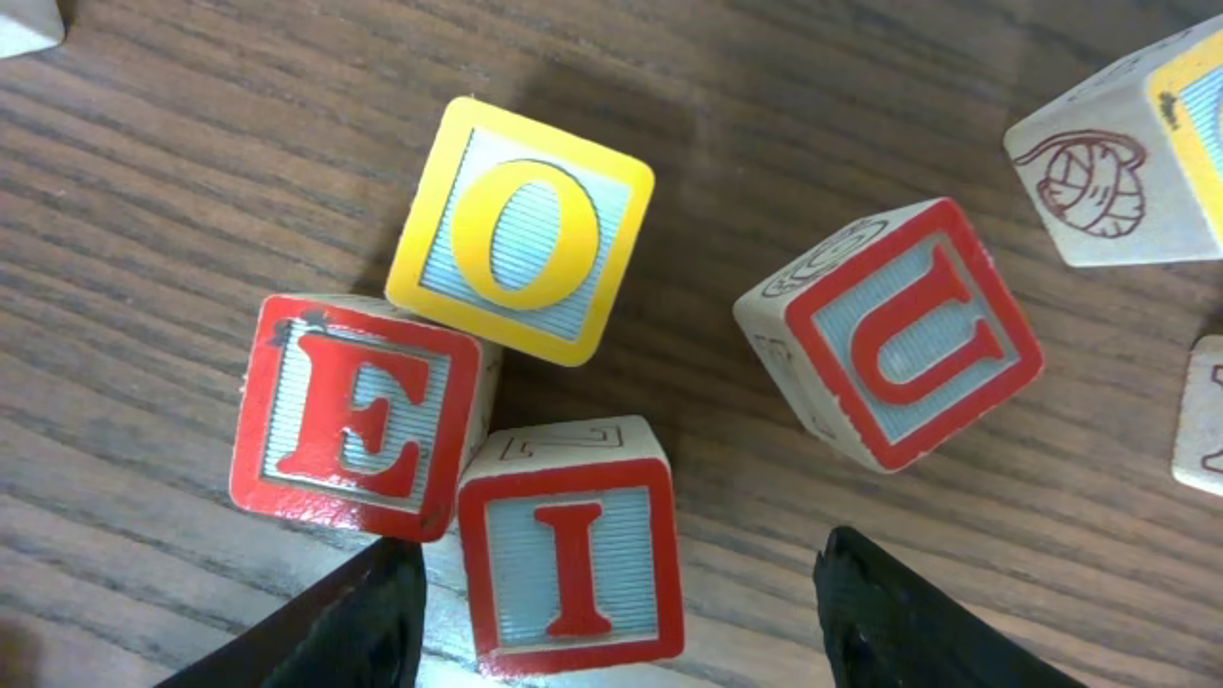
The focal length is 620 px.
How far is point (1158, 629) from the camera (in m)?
0.126
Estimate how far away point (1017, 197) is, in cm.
11.8
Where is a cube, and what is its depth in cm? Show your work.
Pixel: (566, 503)
Endpoints: (465, 558), (675, 533)
Apparent size = sqrt((675 - 465)^2 + (558 - 533)^2) = 211 px
True size: about 3.0 cm
Distance = focal length * true size / apparent size = 620 * 3.0 / 211 = 8.8 cm
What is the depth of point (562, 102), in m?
0.112
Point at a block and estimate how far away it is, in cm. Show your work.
Pixel: (532, 197)
Endpoints: (416, 196), (623, 270)
Apparent size = sqrt((623 - 416)^2 + (270 - 196)^2) = 220 px
True size: about 2.9 cm
Distance = focal length * true size / apparent size = 620 * 2.9 / 220 = 8.2 cm
